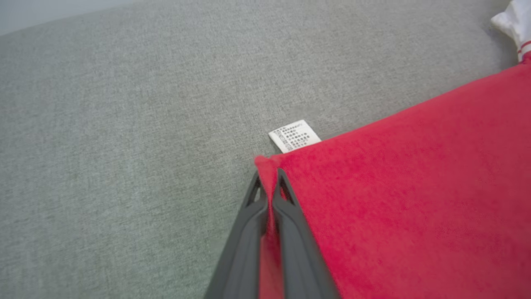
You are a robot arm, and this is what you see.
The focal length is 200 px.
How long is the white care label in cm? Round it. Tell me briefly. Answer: Approximately 3cm.
